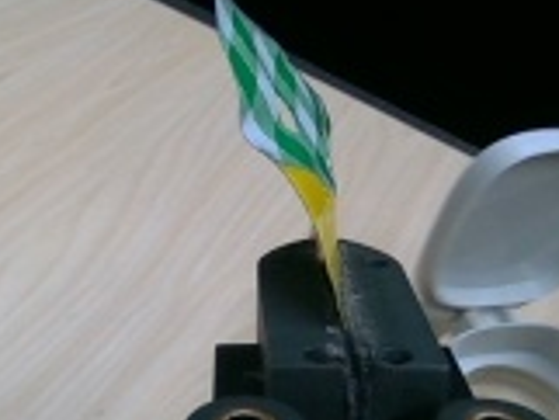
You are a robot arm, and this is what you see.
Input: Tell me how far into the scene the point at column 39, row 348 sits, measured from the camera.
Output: 34.9 cm
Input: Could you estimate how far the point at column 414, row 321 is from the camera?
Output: 9.1 cm
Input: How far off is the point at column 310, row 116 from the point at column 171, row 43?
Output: 49.2 cm
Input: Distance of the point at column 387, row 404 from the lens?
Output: 8.1 cm
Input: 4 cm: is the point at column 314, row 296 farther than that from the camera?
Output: yes
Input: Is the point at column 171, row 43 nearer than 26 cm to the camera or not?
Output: no
